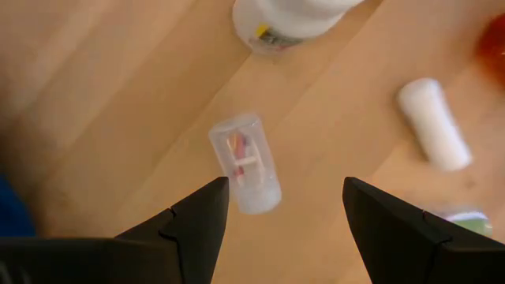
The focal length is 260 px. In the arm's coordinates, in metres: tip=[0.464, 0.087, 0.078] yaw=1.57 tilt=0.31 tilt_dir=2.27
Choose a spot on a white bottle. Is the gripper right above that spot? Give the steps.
White bottle: at (276, 23)
Spot straight below the gripper: (242, 154)
Error right in the picture ~ 0.003 m
Error up in the picture ~ 0.072 m
Picture right, in the arm's axes = (cos(yaw), sin(yaw)) = (cos(1.57), sin(1.57)) = (0.001, 1.000)
Picture up, in the arm's axes = (-sin(yaw), cos(yaw)) = (-1.000, 0.001)
Move = error right * picture right + error up * picture up = 0.003 * (0.001, 1.000) + 0.072 * (-1.000, 0.001) = (-0.072, 0.003) m
Target = tip + move = (0.464, 0.087) + (-0.072, 0.003) = (0.392, 0.090) m
Length of the move = sqrt((-0.072)**2 + 0.003**2) = 0.072 m
Lined up (within 0.02 m)? 0.072 >= 0.02, so no
